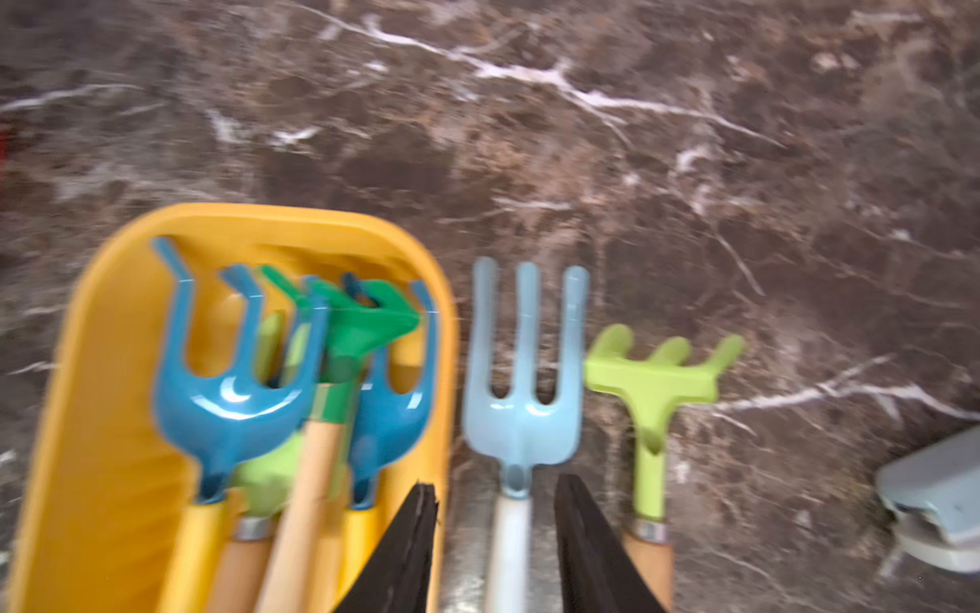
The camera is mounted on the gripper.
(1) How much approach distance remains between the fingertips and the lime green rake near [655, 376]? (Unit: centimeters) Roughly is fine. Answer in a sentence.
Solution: Depth-wise, along the approach, the lime green rake near [655, 376] lies in front of the fingers by 9 centimeters.
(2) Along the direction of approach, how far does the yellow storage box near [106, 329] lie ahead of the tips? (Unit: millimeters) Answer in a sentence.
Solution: Ignoring sideways offset, the yellow storage box near [106, 329] is ahead of the fingertips along the gripper's axis by 69 millimeters.
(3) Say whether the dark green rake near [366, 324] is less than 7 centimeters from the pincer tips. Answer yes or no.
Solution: no
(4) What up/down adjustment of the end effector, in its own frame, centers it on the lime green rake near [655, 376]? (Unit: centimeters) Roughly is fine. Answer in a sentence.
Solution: The TCP, moving up or down in the tool frame to center on the lime green rake near [655, 376], needs to go 3 centimeters down.
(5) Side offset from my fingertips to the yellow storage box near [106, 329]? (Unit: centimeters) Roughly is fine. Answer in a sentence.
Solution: The left-right offset of the yellow storage box near [106, 329] with respect to the end effector is 17 centimeters to the left.
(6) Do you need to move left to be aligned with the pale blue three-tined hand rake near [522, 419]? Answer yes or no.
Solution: no
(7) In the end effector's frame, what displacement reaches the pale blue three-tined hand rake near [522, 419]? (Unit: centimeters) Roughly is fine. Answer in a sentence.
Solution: Measured from the fingertips in gripper coordinates, the pale blue three-tined hand rake near [522, 419] lies 2 centimeters to the right, 5 centimeters down and 8 centimeters forward.
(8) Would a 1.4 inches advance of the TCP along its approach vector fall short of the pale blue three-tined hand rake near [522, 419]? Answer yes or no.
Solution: yes
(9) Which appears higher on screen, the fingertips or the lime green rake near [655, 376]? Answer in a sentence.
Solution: In the shot, the lime green rake near [655, 376] appears higher than the fingertips.
